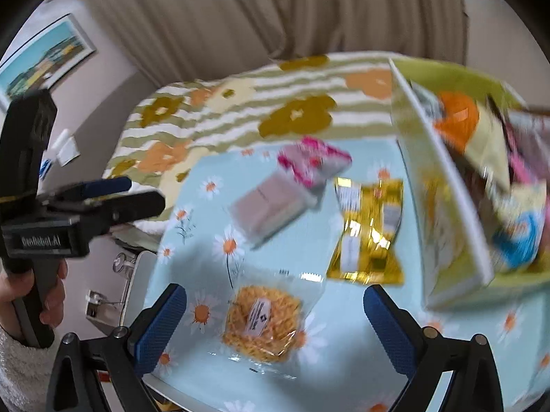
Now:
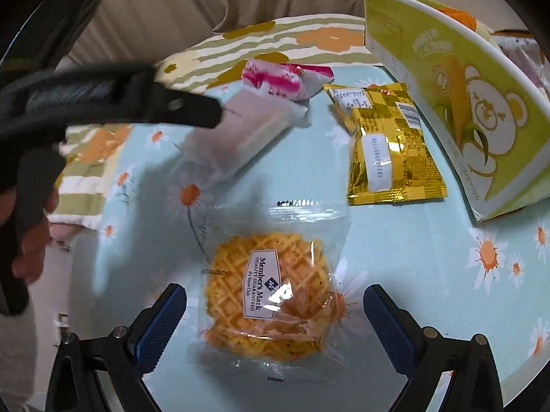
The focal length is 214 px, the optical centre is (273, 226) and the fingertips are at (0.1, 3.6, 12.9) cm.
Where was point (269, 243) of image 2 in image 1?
[269, 294]
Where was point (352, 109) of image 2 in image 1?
[344, 210]
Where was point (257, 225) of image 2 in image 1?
[267, 280]
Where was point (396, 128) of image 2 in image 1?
[370, 233]
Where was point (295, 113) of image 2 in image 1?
[308, 201]
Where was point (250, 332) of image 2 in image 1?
[245, 341]
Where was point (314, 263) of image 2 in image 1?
[290, 312]
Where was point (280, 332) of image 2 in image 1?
[261, 344]
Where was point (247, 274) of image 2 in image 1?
[252, 309]
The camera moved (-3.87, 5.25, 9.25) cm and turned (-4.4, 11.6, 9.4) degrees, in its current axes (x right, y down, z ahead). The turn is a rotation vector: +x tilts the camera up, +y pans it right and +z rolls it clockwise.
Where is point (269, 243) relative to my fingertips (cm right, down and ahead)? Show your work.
In image 1: (269, 294)
Lens distortion: too large to triangulate
Estimated depth ≈ 14.2 cm
Right of the camera = (x - centre x) × depth / focal length = (269 - 273) × 14.2 / 214 = -0.3 cm
Down from the camera = (y - centre y) × depth / focal length = (243 - 226) × 14.2 / 214 = 1.1 cm
Offset = (right, down, depth) - fingertips = (-0.3, 1.1, 14.2) - (0.1, 3.6, 12.9) = (-0.4, -2.5, 1.3) cm
Between the fingers? no
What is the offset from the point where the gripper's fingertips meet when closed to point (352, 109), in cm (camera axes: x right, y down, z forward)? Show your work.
In image 1: (344, 210)
Lens distortion: too large to triangulate
Estimated depth ≈ 14.7 cm
Right of the camera ≈ 6.4 cm
Down from the camera ≈ -9.6 cm
Offset = (right, down, depth) - fingertips = (6.4, -9.6, 14.7) - (0.1, 3.6, 12.9) = (6.3, -13.2, 1.8) cm
Between the fingers? no
